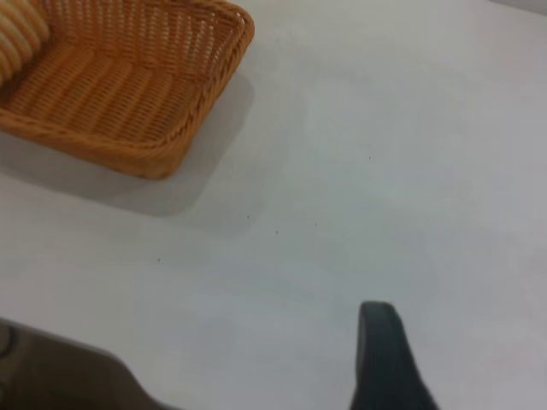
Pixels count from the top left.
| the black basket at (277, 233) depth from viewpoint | no black basket visible |
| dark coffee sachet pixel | can't see any dark coffee sachet |
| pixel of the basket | (201, 99) |
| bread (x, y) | (19, 30) |
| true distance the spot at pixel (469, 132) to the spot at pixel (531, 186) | 0.082 m |
